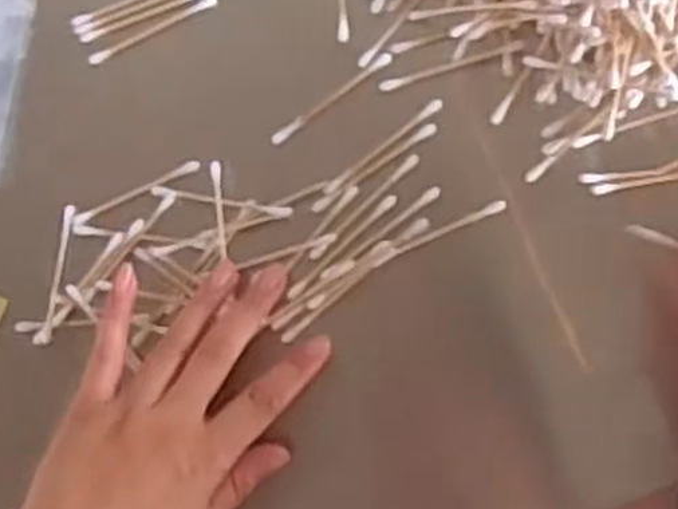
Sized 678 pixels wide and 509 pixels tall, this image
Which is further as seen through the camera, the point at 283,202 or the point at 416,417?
the point at 416,417

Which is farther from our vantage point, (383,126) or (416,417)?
(416,417)

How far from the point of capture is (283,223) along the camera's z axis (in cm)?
53.9

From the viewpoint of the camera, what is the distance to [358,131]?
1.762ft

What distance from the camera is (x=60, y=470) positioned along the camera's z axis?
47.1cm

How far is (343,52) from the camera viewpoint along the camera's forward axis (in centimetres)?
54.1

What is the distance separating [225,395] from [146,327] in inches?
2.62

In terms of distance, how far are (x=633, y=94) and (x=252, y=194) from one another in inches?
7.39

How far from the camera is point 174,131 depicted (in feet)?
1.796

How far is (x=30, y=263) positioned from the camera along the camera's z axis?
0.548 meters

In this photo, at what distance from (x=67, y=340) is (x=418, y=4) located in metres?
0.242

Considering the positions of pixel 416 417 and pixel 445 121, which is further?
pixel 416 417

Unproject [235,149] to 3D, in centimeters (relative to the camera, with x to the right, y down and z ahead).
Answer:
(-5.3, -5.3, 54.4)

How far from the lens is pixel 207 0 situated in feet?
1.804

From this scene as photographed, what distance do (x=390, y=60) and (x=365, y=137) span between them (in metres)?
0.039

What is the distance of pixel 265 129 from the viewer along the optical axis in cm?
54.1

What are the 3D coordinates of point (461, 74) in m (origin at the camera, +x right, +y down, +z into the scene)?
(0.059, -0.087, 0.534)

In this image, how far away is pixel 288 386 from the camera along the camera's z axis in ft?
1.643

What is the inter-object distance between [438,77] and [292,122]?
0.246ft

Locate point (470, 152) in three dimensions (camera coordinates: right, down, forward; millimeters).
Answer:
(64, -49, 531)

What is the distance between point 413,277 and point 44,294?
1.342 feet
